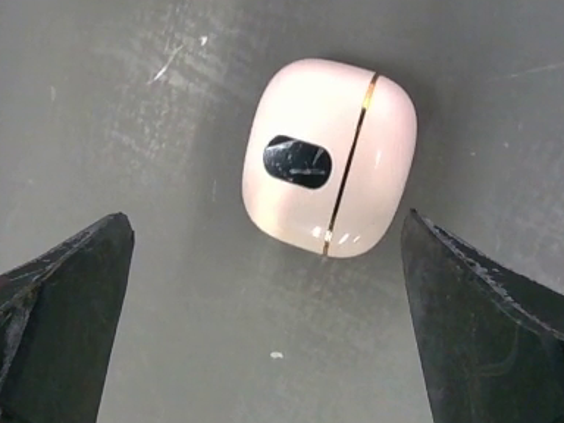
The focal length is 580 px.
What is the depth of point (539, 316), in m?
0.083
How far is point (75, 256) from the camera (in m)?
0.108
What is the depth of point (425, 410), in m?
0.185
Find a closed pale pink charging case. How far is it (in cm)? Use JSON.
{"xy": [328, 159], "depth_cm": 15.1}
